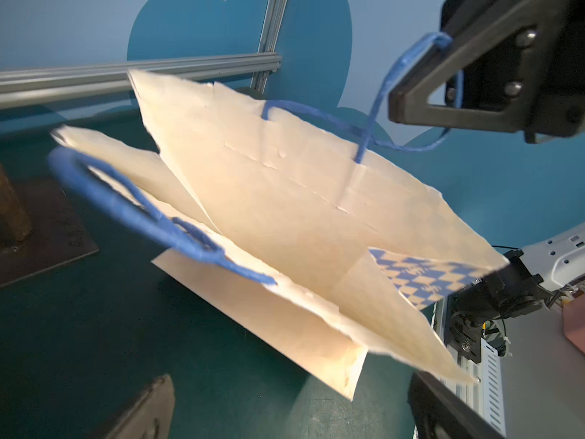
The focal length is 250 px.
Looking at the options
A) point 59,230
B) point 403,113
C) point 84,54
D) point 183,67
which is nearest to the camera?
point 403,113

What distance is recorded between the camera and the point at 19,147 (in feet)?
1.112

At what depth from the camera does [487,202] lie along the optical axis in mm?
559

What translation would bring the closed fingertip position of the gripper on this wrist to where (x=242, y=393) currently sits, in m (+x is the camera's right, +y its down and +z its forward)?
(-0.056, 0.126, 0.173)

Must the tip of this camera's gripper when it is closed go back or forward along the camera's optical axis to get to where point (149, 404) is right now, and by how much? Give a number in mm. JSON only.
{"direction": "back", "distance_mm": 18}

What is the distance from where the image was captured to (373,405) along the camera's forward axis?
31.1 cm

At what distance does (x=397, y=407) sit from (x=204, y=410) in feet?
0.826

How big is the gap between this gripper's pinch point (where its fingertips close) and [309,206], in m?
0.143

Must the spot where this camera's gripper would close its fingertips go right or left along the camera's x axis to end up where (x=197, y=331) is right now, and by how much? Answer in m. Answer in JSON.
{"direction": "left", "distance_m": 0.113}

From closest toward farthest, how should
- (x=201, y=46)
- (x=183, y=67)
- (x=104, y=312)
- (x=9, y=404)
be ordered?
(x=9, y=404), (x=104, y=312), (x=183, y=67), (x=201, y=46)

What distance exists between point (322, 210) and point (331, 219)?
0.035 ft

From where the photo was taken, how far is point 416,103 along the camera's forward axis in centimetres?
13.3

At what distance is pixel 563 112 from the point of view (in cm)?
12.8

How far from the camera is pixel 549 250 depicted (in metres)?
0.372

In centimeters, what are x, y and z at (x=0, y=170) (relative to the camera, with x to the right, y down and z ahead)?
(-27.3, -4.3, 23.3)

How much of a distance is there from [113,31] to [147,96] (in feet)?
1.226

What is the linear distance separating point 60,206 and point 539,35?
0.458 m

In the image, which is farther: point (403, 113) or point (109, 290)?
point (109, 290)

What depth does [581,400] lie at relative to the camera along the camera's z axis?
46.8 cm

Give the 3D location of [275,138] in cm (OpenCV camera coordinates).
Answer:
(-1.4, -6.2, 21.0)

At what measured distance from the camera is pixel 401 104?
0.134 meters

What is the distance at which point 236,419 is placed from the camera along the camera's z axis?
0.818ft

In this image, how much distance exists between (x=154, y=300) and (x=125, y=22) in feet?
1.434

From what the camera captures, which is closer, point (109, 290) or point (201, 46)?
point (109, 290)

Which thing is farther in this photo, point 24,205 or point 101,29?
point 101,29

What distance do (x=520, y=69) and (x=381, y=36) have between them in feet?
1.747

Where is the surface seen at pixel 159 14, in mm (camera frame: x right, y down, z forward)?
(-240, -344, 462)
